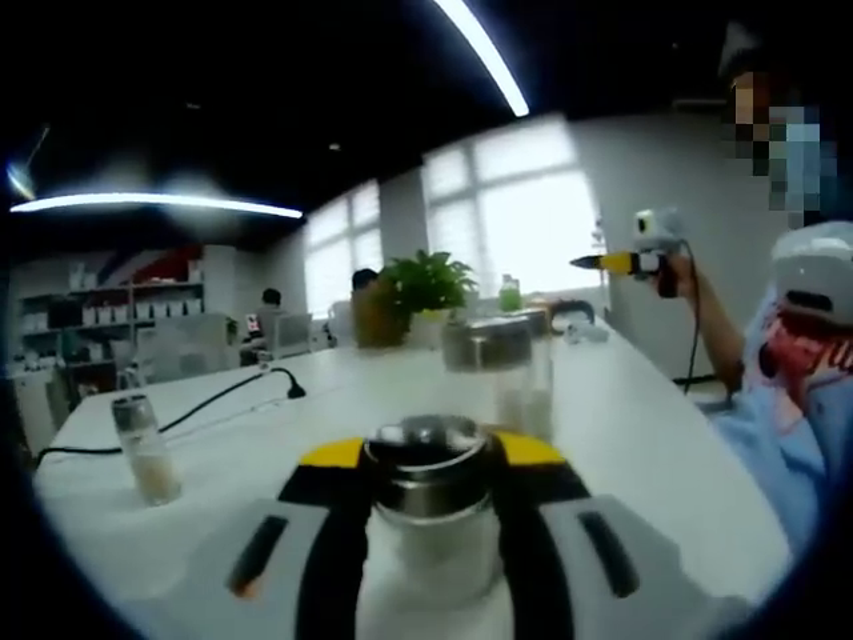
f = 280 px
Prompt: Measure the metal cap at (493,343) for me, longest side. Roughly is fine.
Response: 5 centimetres

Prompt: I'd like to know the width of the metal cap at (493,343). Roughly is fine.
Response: 3 centimetres

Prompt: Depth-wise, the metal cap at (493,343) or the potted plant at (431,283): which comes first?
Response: The metal cap

